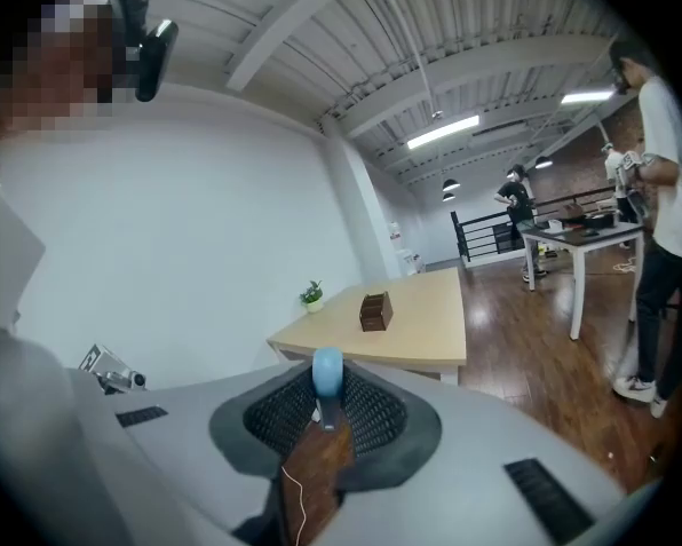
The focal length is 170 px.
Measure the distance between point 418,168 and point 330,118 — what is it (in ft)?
12.749

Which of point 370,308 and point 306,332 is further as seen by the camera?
point 306,332

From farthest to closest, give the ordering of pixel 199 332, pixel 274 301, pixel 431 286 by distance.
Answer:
pixel 274 301 > pixel 431 286 > pixel 199 332

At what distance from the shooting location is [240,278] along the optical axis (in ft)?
2.974

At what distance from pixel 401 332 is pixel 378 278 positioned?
146.8cm

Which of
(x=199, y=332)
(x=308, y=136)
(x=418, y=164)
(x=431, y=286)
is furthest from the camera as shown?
(x=418, y=164)

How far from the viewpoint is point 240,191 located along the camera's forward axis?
3.213ft

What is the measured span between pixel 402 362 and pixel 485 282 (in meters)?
2.686

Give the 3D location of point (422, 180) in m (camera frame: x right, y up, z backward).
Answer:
(2.662, 2.989, -4.919)

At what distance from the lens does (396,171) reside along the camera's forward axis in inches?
177.06

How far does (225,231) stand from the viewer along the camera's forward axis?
2.862 feet

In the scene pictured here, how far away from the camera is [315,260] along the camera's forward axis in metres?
1.430

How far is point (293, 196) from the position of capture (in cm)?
136.3

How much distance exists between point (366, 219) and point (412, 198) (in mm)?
4530

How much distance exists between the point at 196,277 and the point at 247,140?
1.141 metres

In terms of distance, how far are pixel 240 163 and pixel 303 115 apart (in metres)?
1.233

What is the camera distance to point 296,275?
49.08 inches

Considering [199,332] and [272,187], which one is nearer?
[199,332]

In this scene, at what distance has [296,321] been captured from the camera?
3.762 feet

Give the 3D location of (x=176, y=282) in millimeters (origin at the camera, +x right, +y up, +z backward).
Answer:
(-784, -43, -626)

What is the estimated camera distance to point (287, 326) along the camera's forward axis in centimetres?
107.6

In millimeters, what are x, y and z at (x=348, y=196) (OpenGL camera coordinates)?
(93, 915, -1952)

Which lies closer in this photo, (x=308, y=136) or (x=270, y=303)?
(x=270, y=303)
